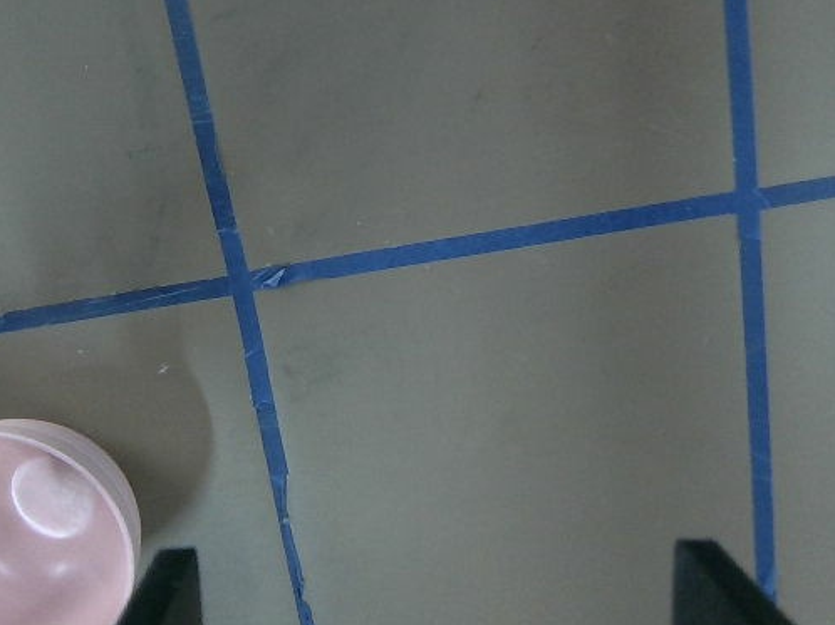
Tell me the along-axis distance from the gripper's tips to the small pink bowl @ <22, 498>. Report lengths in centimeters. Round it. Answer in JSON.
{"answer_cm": 23}
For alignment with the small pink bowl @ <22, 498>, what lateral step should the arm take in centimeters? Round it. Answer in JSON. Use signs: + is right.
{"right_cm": -19}
